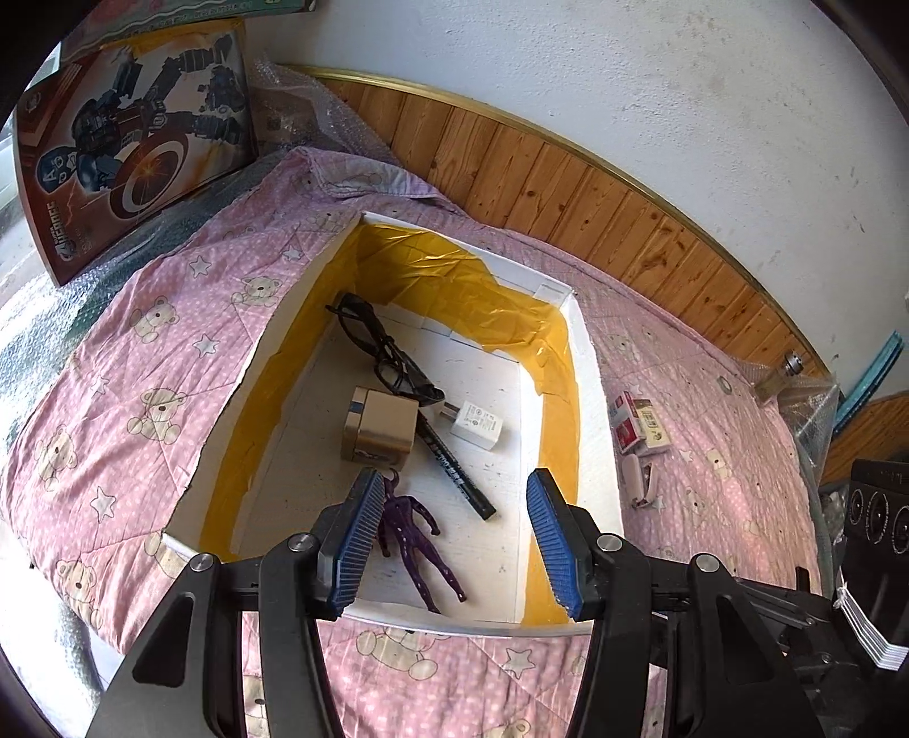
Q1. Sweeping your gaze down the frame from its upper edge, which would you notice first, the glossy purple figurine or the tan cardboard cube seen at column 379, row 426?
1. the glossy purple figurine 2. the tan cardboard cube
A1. 2. the tan cardboard cube

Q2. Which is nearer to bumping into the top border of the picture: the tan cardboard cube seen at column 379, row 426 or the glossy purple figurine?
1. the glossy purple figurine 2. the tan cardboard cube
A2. 2. the tan cardboard cube

